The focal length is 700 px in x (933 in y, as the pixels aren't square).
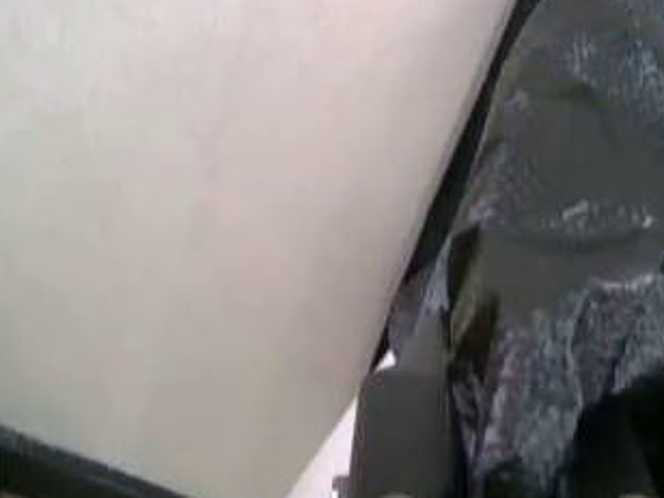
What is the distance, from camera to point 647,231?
0.110 meters

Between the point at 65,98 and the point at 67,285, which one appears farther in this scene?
the point at 67,285

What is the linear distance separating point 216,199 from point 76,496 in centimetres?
24.9

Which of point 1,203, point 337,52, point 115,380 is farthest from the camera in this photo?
point 115,380

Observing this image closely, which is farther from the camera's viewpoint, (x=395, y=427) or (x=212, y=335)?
(x=212, y=335)

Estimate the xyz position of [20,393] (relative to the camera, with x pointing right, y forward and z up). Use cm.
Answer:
(-21.2, 50.2, -7.6)

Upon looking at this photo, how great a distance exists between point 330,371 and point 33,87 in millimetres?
208

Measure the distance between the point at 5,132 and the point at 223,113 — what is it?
0.386ft

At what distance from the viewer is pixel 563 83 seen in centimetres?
12.5

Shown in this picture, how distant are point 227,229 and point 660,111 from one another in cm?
31.6

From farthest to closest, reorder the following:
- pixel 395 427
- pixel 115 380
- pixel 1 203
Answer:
pixel 115 380, pixel 1 203, pixel 395 427

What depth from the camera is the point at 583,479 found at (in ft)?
0.301

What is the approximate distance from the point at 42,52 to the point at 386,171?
6.99 inches

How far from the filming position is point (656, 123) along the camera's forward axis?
0.119 metres

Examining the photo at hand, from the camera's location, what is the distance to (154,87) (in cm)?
37.6

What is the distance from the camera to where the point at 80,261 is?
435 mm

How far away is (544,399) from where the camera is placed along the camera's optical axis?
9.9 cm

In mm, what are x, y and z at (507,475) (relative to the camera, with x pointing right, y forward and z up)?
(25, 94, -24)

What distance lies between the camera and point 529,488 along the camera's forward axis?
93mm

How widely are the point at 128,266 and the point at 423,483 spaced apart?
1.202 ft

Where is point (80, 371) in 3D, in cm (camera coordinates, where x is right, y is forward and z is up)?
(-16.6, 48.5, -6.3)

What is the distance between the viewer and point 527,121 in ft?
0.406

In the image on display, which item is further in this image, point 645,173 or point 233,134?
point 233,134
